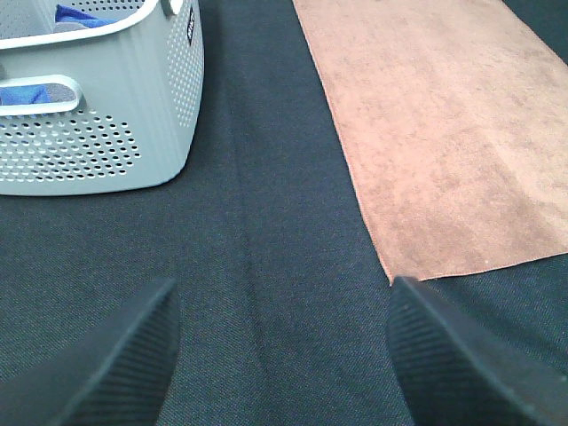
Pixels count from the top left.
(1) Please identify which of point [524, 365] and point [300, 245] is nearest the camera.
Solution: point [524, 365]
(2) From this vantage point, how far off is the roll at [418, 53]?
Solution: no roll in this image
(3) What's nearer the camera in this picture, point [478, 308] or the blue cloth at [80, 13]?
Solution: point [478, 308]
